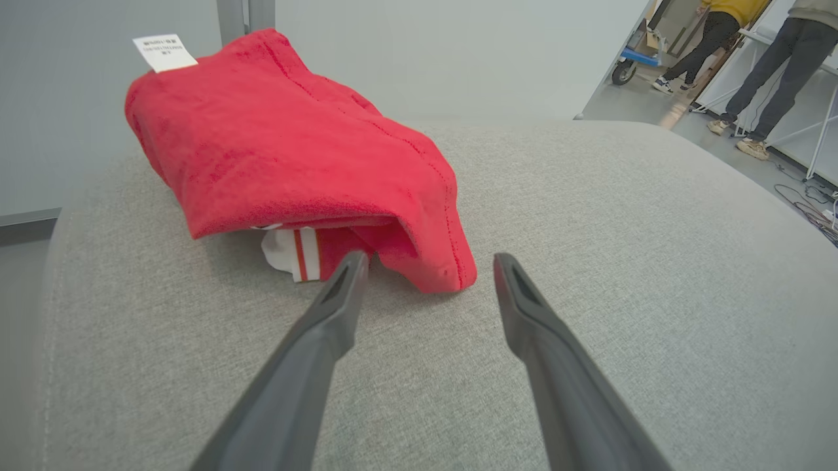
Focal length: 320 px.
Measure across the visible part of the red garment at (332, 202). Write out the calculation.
Real span ≈ 21.9 cm
Opposite edges: (148, 72), (456, 290)
Span in pixels = √((456 − 148)² + (290 − 72)²) = 377 px
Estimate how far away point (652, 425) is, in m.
0.180
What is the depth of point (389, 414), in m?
0.156
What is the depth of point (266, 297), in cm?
18.2
